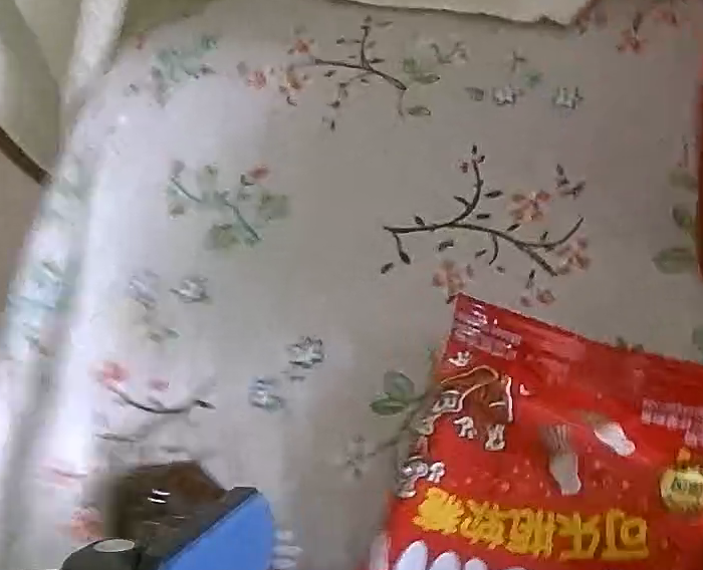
How far do you reckon the spot at x=236, y=152 is from the red gummy-candy bag at x=556, y=538?
16.4 centimetres

How far does the camera sit from the red gummy-candy bag at x=556, y=538?
12.9 centimetres

Tell me the depth offset from the spot at x=507, y=453 to the spot at x=636, y=29.
8.2 centimetres

What depth would a depth sensor at the camera report for the spot at x=187, y=7?
31.1 centimetres

Tell me: the spot at x=204, y=377 or the spot at x=236, y=152, which is nearer the camera?
the spot at x=204, y=377

So how far is the spot at x=247, y=354 from the spot at x=453, y=466?
8.1 centimetres

From where the camera is, is the spot at x=247, y=354 the more distant one compared to the spot at x=453, y=466?
yes

Not the pixel distance, the real one: how far is the spot at x=507, y=453 from the spot at x=636, y=29?
15.2 centimetres

